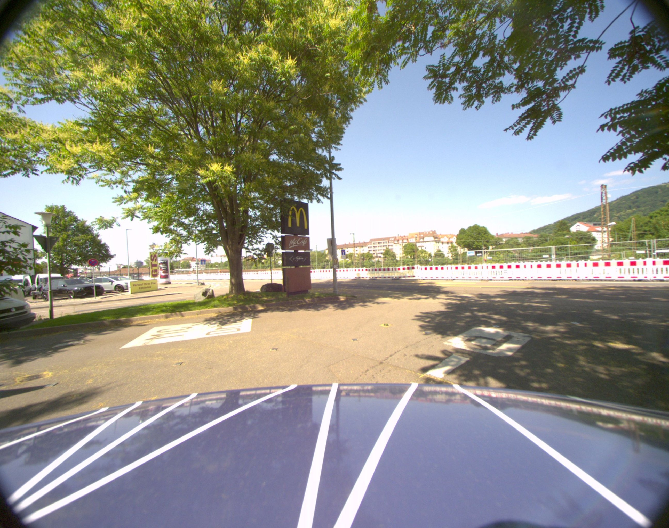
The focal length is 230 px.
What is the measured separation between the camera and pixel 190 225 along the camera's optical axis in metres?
12.3

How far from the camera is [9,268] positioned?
691cm

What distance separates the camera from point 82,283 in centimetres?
2107

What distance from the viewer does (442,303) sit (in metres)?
8.70

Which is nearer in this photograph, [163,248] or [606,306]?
[606,306]

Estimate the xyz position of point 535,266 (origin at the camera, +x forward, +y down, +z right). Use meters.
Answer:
(13.56, 0.02, 11.55)

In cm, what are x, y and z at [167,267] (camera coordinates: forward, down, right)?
(3160, 12, -2259)

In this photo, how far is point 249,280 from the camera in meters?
33.3

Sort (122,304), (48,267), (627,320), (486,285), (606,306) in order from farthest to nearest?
1. (122,304)
2. (486,285)
3. (48,267)
4. (606,306)
5. (627,320)

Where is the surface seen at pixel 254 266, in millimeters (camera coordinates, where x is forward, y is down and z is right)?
(11112, -20, -3834)

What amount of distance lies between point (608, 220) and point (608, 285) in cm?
2876

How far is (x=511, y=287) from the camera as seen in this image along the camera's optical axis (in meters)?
12.7

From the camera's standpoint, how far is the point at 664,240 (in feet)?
66.5

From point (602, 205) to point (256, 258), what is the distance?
42.6 m

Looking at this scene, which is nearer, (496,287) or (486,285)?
(496,287)

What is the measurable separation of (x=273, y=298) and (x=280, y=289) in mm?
1548

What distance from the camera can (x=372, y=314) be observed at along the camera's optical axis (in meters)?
7.29

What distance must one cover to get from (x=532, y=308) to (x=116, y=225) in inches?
649

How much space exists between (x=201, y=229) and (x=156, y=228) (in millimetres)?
2142

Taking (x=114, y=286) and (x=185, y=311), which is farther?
(x=114, y=286)

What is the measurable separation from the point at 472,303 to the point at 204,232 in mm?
13500

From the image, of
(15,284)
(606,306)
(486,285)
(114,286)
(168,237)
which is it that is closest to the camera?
(606,306)

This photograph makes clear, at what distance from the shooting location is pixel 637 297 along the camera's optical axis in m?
8.50
